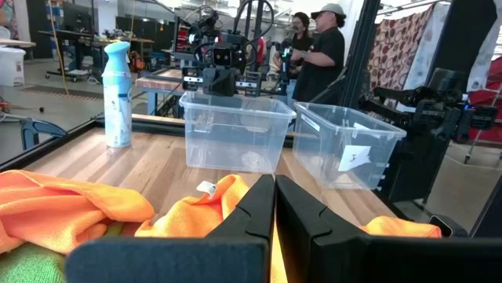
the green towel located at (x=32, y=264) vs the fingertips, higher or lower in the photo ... Lower
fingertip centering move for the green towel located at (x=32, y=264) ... Left by 9.0 inches, then down by 5.6 inches
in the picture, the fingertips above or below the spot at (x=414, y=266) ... Above
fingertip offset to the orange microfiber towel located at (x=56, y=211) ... Left by 9.5 inches, then down by 4.7 inches, then forward by 6.0 inches
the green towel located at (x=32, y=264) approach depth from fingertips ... 3.8 inches
